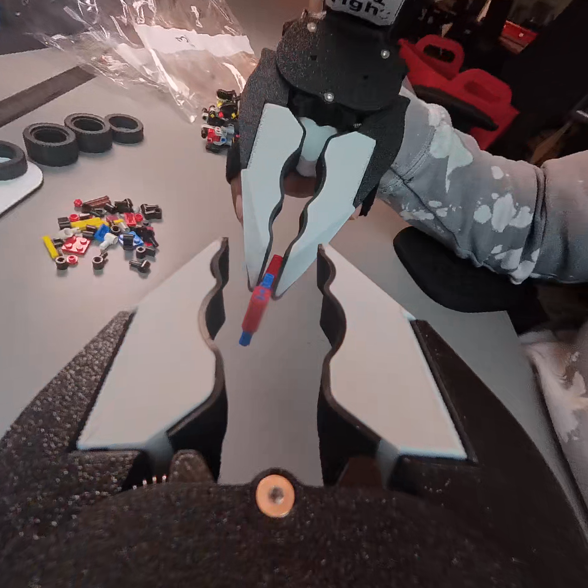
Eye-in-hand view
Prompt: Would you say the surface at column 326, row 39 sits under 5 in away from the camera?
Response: nope

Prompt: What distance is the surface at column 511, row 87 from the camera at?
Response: Estimated at 43.2 in.

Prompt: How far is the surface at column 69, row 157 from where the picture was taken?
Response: I'd say 12.1 in.

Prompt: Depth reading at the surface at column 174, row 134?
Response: Around 16.1 in.

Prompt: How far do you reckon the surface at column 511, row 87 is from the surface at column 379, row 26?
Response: My estimate is 48.6 in.

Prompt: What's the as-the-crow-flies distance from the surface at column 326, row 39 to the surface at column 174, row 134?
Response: roughly 11.4 in

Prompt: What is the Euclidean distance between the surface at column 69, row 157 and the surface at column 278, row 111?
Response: It's about 9.7 in.

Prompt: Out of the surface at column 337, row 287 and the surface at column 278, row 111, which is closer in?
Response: That's the surface at column 337, row 287.

